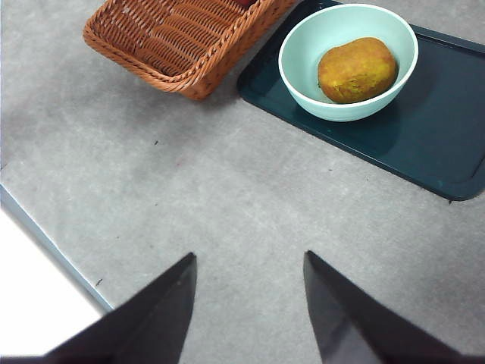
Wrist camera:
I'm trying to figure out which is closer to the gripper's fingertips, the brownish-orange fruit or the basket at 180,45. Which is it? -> brownish-orange fruit
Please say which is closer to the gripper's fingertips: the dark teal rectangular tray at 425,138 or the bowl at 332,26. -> dark teal rectangular tray
